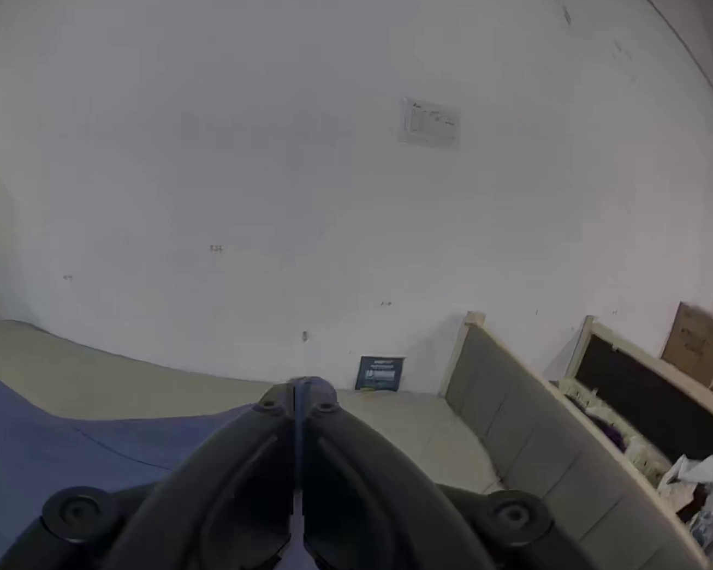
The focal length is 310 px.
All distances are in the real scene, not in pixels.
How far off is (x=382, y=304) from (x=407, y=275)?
132mm

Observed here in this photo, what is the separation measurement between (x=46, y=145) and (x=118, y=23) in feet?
1.826

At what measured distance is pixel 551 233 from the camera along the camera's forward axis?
115.3 centimetres

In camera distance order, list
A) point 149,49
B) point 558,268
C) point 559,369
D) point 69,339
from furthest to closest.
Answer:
point 559,369 → point 558,268 → point 69,339 → point 149,49

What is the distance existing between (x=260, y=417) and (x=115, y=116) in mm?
1181

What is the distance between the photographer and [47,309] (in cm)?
85.1

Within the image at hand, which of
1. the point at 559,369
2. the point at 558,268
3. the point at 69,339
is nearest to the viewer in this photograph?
the point at 69,339

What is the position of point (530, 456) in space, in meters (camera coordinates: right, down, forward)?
(0.457, 0.440, 0.650)

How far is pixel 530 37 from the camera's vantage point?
882mm

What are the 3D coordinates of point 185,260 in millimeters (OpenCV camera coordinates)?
(-568, -75, 923)

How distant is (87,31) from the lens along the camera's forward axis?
0.571 m

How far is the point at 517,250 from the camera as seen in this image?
3.743 ft

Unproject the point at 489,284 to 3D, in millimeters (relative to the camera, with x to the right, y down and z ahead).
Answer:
(523, 6, 1156)

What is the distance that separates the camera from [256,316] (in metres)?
1.023

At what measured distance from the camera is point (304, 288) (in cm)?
102.8

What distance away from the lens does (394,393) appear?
1162 mm

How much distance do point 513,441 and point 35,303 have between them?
182.0 cm

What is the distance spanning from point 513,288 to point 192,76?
4.676 feet

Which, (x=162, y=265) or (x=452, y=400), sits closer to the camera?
(x=162, y=265)

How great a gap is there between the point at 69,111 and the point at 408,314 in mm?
1502

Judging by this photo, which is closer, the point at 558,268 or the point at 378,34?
the point at 378,34

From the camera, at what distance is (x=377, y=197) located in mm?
983

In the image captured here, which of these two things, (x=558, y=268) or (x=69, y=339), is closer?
(x=69, y=339)
